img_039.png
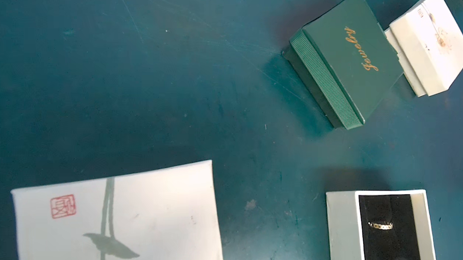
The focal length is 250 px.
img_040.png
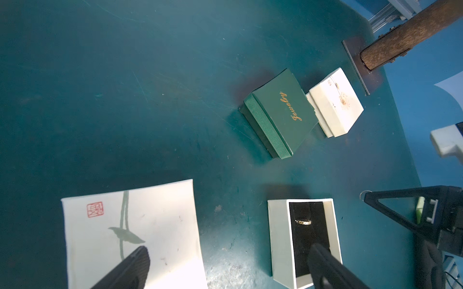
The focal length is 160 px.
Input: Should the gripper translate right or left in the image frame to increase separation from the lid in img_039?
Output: right
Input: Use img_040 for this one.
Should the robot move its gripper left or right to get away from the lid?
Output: right
